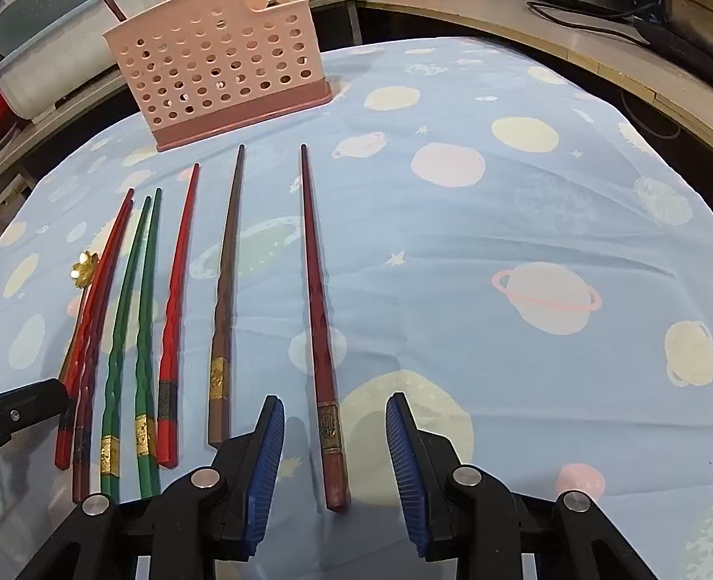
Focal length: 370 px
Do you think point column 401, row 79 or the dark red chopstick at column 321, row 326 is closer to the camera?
Going with the dark red chopstick at column 321, row 326.
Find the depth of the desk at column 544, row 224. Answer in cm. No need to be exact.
Close to 18 cm.
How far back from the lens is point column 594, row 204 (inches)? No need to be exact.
7 in or so.
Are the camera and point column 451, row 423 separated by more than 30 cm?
No.
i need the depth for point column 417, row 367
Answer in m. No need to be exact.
It's about 0.14 m away.
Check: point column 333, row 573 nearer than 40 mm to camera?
No.
